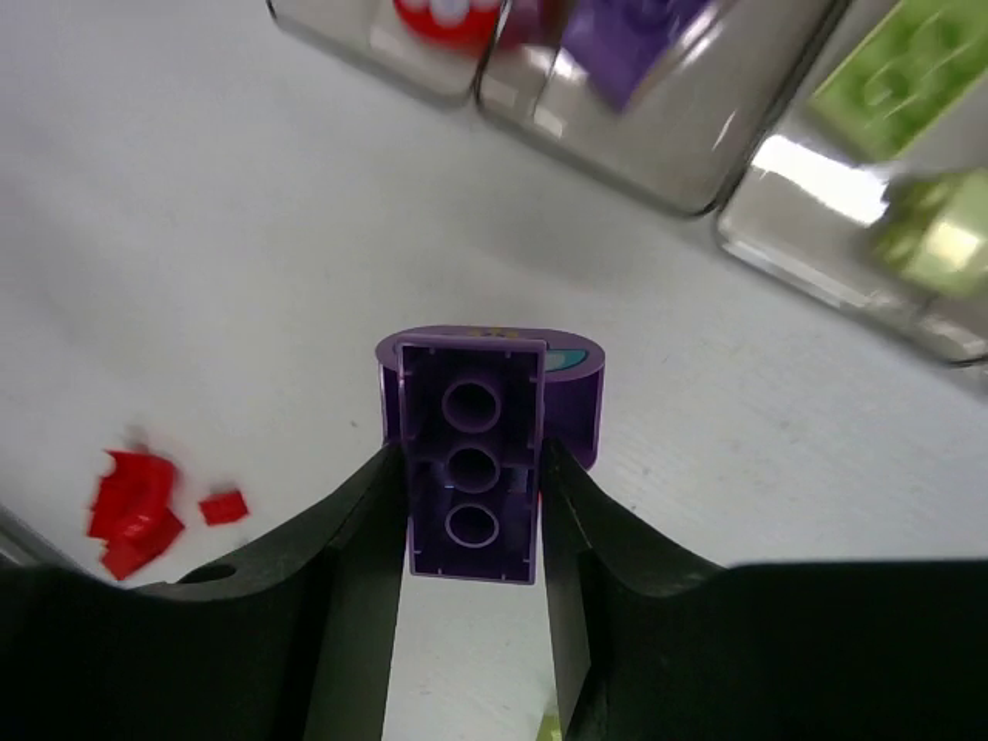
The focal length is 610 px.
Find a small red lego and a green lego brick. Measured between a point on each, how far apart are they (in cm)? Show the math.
Small red lego: pixel (221, 508), depth ≈ 33.7 cm
Green lego brick: pixel (923, 54), depth ≈ 17.2 cm
Difference in the image plane ≈ 32.1 cm
Depth difference = 33.7 − 17.2 = 16.5 cm
Distance = √(difference in the image plane² + depth difference²) = √(32.1² + 16.5²) = 36.1 cm
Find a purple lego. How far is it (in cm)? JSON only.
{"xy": [471, 394], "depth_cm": 13.5}
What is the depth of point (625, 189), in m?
0.23
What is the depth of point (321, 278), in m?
0.28
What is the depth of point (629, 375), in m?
0.25
